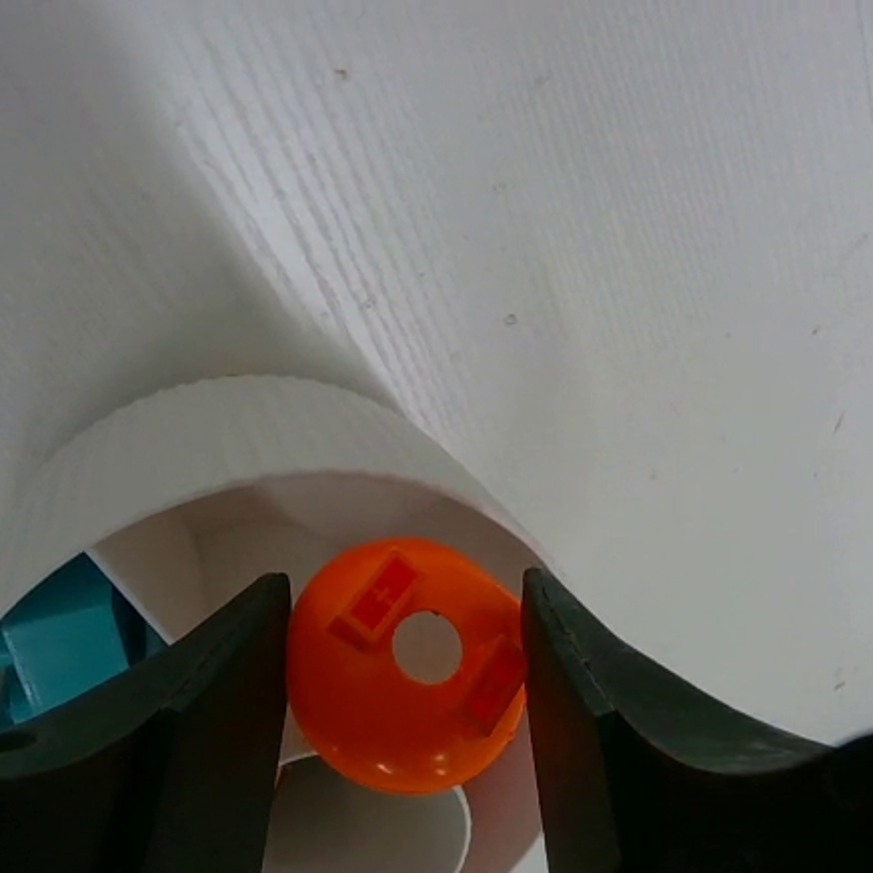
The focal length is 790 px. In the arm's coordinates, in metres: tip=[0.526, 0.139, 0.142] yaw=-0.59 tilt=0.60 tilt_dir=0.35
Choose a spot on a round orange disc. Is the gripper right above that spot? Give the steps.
Round orange disc: pixel (403, 735)
Where the gripper would land: (409, 588)
Gap right in the image ≈ -0.010 m
Gap up in the image ≈ -0.012 m
Image right, in the arm's axes = (cos(yaw), sin(yaw)) = (cos(-0.59), sin(-0.59)) = (0.831, -0.556)
Image up, in the arm's axes = (-sin(yaw), cos(yaw)) = (0.556, 0.831)
Move = gap right × image right + gap up × image up = -0.010 × (0.831, -0.556) + (-0.012) × (0.556, 0.831) = (-0.015, -0.004) m
Goal = tip + move = (0.526, 0.139) + (-0.015, -0.004) = (0.511, 0.135) m
Distance to move = √((-0.015)² + (-0.004)²) = 0.016 m
Lined up (within 0.02 m)? 0.016 < 0.02, so yes
